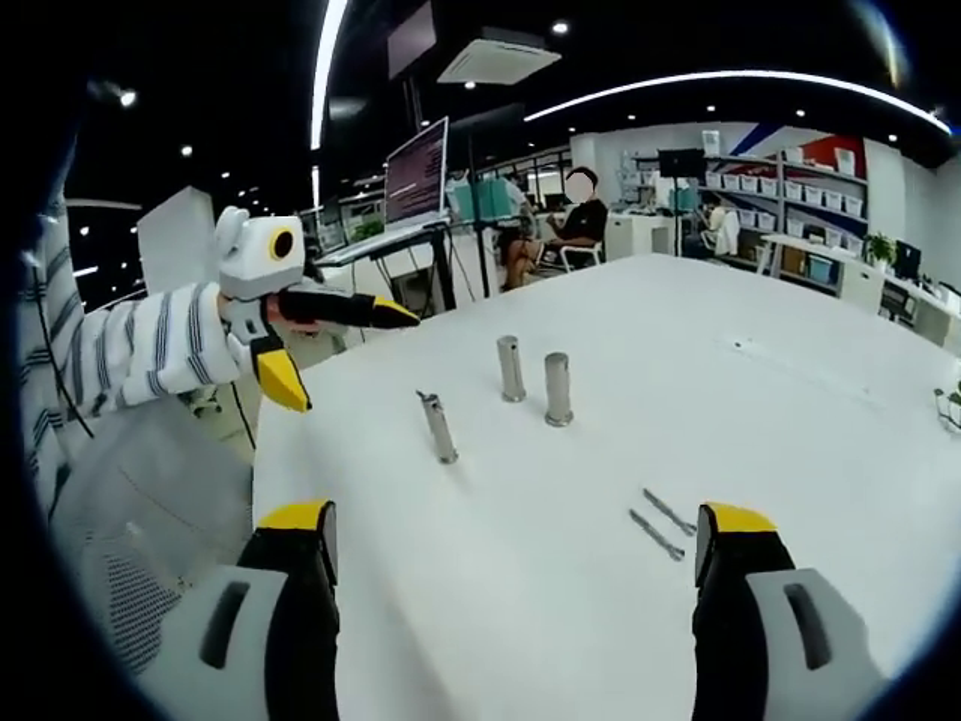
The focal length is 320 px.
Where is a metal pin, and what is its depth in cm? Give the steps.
Location: (512, 379)
Edges: (508, 335), (514, 401)
Apparent size = sqrt((514 - 508)^2 + (401 - 335)^2) = 66 px
Actual size: about 6.8 cm
Depth = focal length * actual size / apparent size = 320 * 6.8 / 66 = 33.0 cm
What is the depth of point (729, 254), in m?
3.563
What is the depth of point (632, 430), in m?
0.255
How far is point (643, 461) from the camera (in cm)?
22.2
